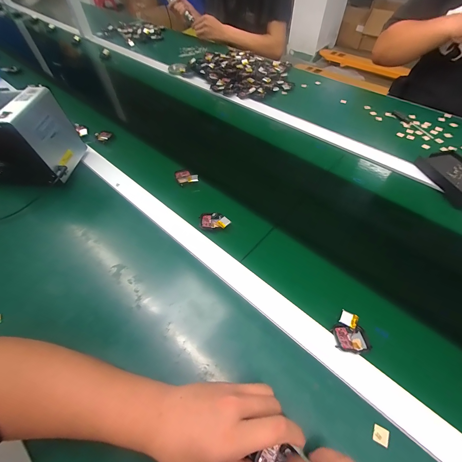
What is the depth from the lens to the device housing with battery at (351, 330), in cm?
32.4
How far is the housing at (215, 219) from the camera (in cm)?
43.9
